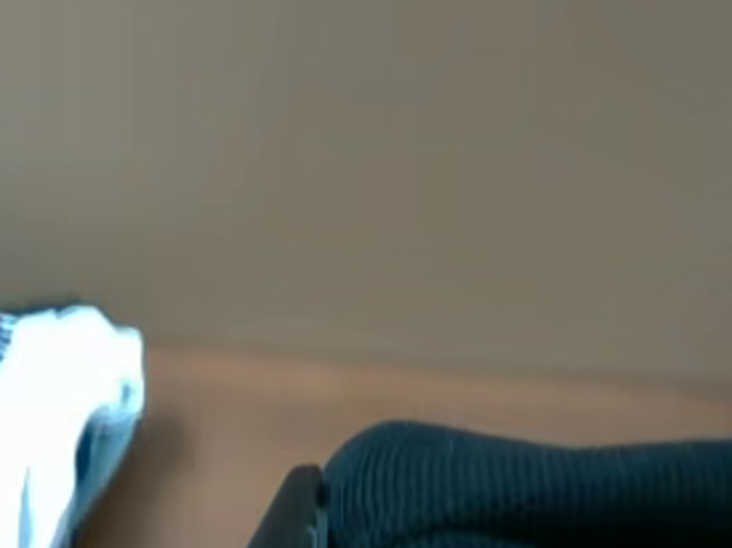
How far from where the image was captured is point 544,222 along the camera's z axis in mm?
739

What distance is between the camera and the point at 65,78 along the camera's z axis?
2.036 ft

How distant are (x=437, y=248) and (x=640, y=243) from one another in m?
0.180

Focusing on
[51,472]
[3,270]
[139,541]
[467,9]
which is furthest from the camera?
[3,270]

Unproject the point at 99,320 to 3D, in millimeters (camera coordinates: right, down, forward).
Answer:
(-200, 34, 653)

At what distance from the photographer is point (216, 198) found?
0.702 metres

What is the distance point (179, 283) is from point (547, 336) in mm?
348

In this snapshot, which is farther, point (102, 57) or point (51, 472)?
point (102, 57)

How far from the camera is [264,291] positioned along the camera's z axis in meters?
0.773

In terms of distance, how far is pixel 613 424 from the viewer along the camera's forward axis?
2.755ft

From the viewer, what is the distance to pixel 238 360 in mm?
820

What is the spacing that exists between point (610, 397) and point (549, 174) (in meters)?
0.278

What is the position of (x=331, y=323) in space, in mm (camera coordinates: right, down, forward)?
(-32, 44, 807)

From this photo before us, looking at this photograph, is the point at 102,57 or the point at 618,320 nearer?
the point at 102,57

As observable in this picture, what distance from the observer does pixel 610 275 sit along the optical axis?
785mm

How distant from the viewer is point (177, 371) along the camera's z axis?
2.619 feet

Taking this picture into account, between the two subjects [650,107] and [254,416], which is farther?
[254,416]

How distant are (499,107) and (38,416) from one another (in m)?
0.395

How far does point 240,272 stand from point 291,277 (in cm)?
4.4

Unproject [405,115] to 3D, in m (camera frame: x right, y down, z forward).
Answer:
(0.031, -0.122, 0.657)

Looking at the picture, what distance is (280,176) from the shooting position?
0.691 m

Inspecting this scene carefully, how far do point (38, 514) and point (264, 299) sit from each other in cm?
29.4

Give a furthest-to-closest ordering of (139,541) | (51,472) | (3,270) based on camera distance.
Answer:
(3,270) → (139,541) → (51,472)
